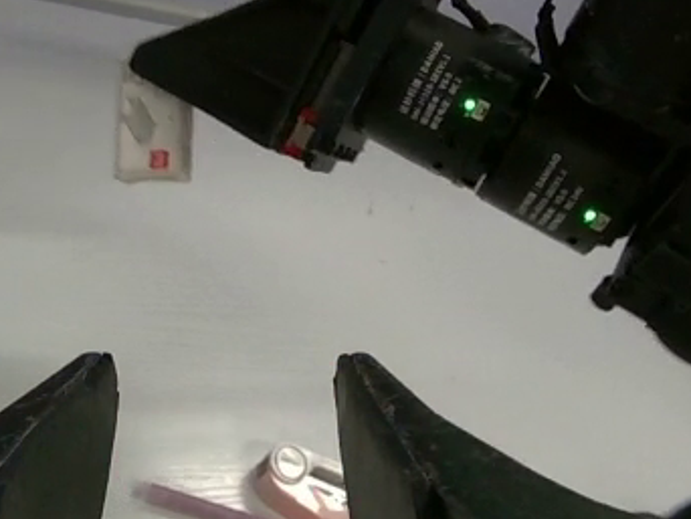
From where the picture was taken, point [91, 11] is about 65 cm away.
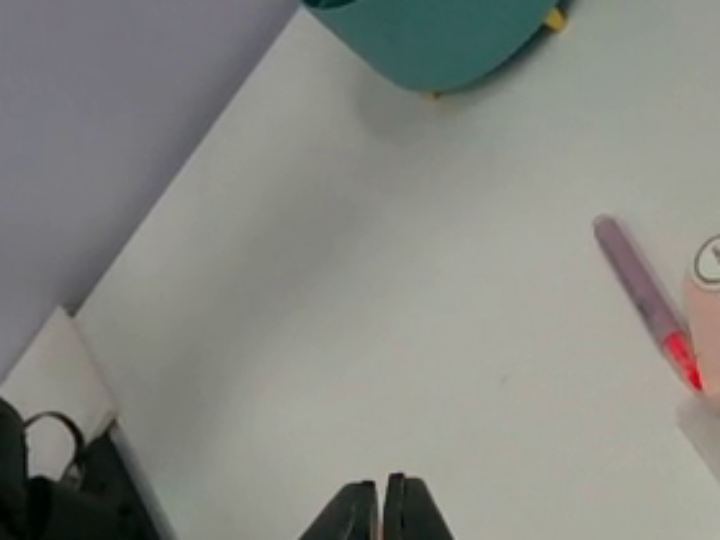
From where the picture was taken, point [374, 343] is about 54 cm away.
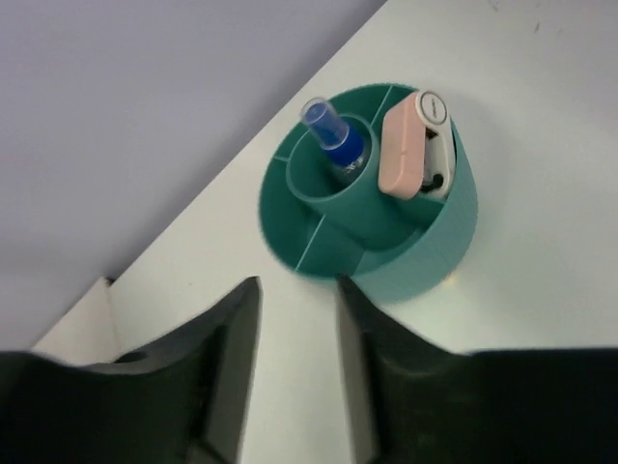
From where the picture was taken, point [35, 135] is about 39 cm away.
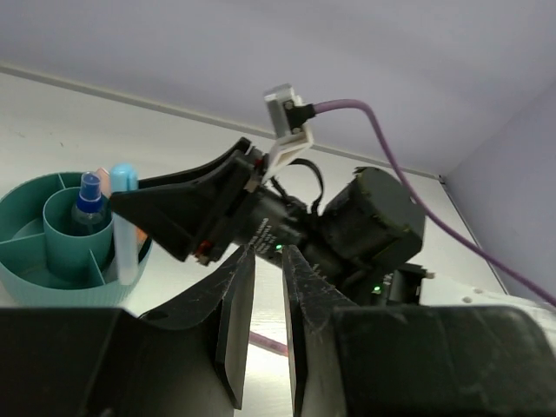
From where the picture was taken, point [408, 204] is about 26 cm away.
